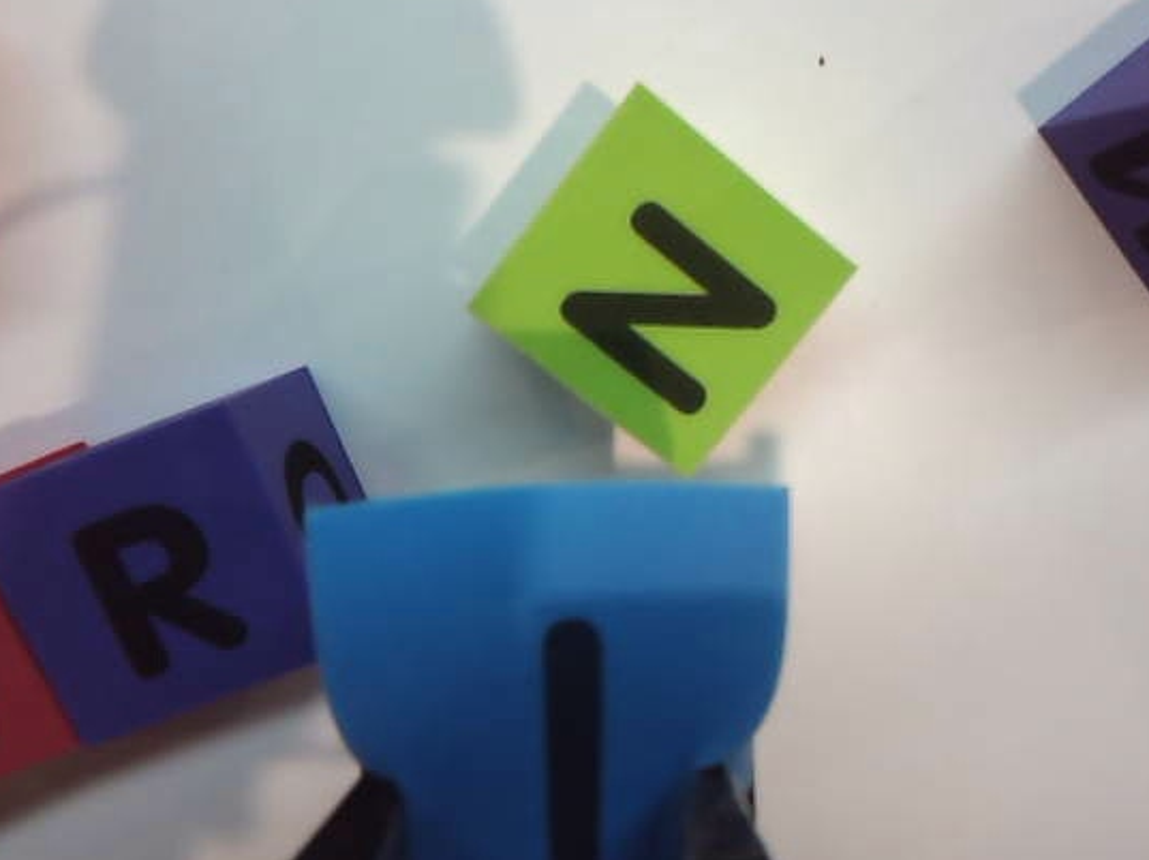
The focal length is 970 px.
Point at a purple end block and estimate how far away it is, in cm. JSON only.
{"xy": [144, 559], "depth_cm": 17.1}
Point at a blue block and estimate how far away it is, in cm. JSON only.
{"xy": [544, 651], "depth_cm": 9.8}
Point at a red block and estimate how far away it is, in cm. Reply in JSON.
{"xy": [7, 724], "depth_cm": 17.5}
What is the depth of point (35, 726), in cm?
17.5
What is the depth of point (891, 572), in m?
0.24
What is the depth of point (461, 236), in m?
0.21
